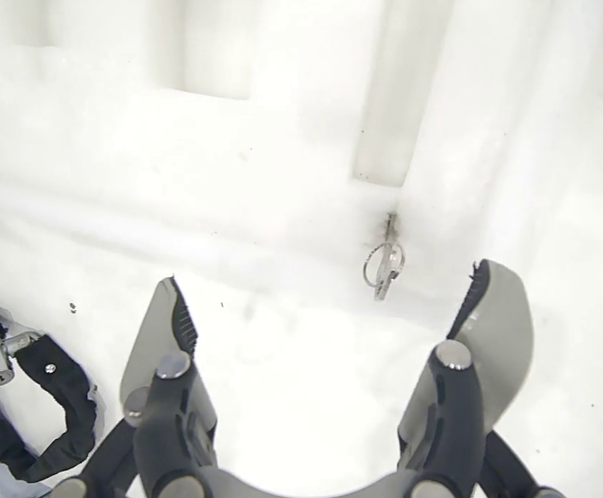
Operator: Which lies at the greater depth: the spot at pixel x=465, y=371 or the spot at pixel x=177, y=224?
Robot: The spot at pixel x=177, y=224.
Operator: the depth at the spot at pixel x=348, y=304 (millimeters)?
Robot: 202 mm.
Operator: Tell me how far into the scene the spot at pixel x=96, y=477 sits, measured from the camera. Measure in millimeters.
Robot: 76 mm.
